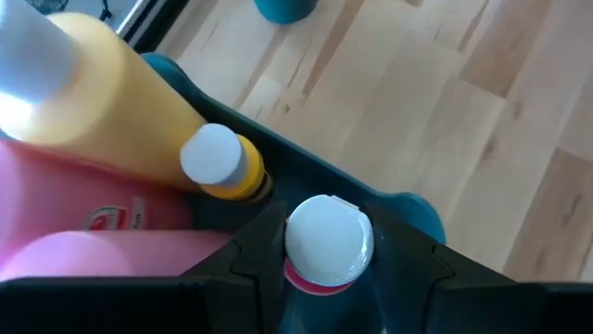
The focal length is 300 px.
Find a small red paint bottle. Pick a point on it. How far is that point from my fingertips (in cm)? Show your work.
Where the fingertips would meet: at (326, 221), depth ~ 11.0 cm
Small red paint bottle: at (326, 243), depth ~ 8.6 cm
Forward = object depth - fingertip depth = 8.6 - 11.0 = -2.4 cm
Right of the fingertips ~ -0.2 cm
Down from the fingertips ~ 0.2 cm
Total distance = sqrt(forward**2 + right**2 + down**2) = sqrt((-2.4)**2 + (-0.2)**2 + 0.2**2) = 2.4 cm
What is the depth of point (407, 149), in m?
0.225
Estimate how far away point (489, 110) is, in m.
0.226
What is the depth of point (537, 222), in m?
0.207
